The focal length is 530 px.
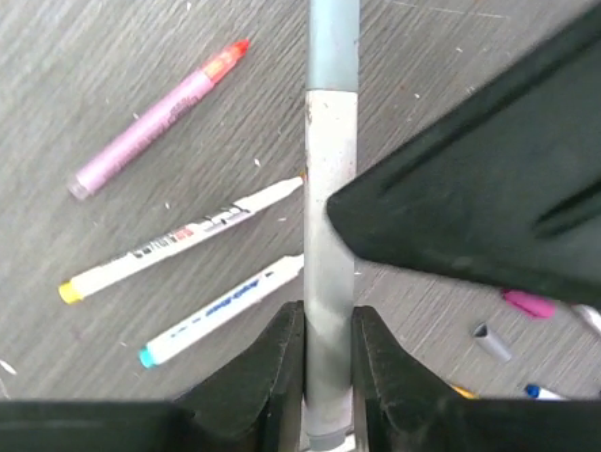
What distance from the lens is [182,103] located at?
250 mm

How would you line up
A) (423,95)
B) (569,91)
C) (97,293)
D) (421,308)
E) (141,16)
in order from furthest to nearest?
(421,308) → (423,95) → (97,293) → (141,16) → (569,91)

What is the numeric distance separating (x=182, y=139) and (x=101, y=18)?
0.061 m

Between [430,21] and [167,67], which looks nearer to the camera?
[167,67]

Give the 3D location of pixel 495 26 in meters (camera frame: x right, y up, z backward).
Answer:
(0.109, 0.111, -0.294)

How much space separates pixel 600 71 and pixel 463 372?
0.302 metres

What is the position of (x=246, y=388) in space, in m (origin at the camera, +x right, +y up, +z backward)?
(-0.009, -0.026, -0.085)

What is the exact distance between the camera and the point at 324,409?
134mm

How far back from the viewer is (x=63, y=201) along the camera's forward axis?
0.255m

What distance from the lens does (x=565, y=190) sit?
0.276 ft

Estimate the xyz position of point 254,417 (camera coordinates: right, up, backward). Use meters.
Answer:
(-0.006, -0.025, -0.069)

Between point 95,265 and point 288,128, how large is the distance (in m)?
0.117

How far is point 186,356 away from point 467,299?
0.576 feet

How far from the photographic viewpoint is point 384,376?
0.089 metres

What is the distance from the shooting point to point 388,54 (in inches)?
11.07

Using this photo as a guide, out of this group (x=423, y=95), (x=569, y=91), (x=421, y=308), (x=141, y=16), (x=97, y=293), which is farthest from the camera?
(x=421, y=308)

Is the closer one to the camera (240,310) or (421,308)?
(240,310)

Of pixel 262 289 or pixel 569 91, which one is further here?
pixel 262 289

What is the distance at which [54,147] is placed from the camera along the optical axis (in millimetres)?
249

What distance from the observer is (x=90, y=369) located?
27.7 cm

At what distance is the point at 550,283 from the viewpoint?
0.086 metres

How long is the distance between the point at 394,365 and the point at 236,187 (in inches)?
7.58

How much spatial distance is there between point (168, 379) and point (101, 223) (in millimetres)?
92
